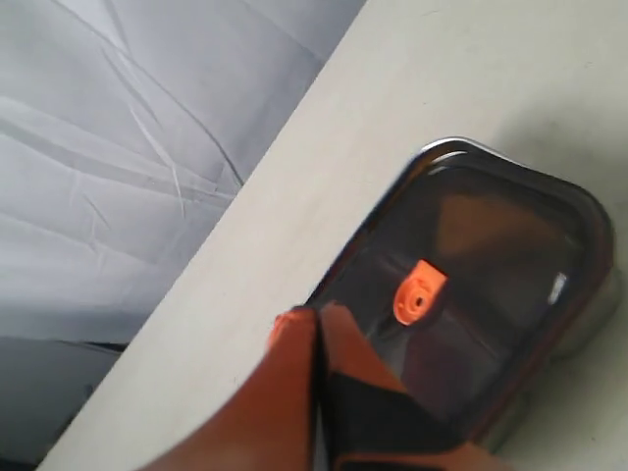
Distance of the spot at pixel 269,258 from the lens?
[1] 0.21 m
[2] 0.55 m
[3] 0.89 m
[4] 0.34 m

2

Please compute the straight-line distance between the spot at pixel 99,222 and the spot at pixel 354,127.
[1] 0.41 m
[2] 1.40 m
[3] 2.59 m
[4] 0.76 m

1

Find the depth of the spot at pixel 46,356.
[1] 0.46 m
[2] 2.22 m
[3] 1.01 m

3

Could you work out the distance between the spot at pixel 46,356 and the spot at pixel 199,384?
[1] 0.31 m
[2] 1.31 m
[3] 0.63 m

3

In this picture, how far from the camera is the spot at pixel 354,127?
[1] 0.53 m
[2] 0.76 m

1

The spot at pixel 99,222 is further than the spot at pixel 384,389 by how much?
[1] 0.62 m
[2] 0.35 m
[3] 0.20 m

1

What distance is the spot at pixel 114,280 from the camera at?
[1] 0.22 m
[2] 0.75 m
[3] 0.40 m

2

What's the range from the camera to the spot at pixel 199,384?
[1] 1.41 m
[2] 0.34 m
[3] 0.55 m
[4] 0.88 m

3

